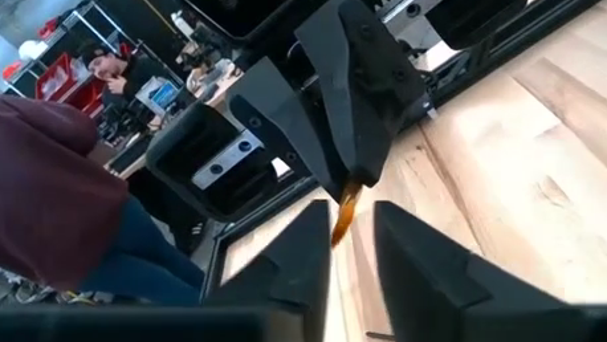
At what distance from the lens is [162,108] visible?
231.2 centimetres

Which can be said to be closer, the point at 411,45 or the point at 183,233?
the point at 411,45

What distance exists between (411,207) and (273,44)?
0.36 metres

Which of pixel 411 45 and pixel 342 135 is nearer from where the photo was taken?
pixel 342 135

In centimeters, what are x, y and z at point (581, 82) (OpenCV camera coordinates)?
(31.2, -9.9, 46.7)

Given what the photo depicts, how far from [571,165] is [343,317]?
28.0 cm

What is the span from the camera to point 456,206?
1.550ft

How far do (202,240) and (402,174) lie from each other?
2555 millimetres

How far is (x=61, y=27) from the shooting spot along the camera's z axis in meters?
4.23

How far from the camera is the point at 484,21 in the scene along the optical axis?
186 millimetres

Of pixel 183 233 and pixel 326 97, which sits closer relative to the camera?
pixel 326 97

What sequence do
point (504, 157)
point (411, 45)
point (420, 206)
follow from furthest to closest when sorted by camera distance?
point (420, 206) → point (504, 157) → point (411, 45)

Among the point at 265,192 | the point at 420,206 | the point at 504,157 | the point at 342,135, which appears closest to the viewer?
the point at 342,135

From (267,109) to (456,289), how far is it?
128 mm

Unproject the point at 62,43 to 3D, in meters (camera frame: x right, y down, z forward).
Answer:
(-2.406, -1.282, 4.256)

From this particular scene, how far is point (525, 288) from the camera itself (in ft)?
0.20

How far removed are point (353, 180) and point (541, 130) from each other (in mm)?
413

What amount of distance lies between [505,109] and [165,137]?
45.2 centimetres

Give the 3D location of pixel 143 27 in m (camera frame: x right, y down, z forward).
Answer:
(-1.629, -1.469, 4.327)

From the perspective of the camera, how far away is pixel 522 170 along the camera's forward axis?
0.44 m

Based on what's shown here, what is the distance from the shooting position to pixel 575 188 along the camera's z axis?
1.271ft

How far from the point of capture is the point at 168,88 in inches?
91.31

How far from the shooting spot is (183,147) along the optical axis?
0.21 metres
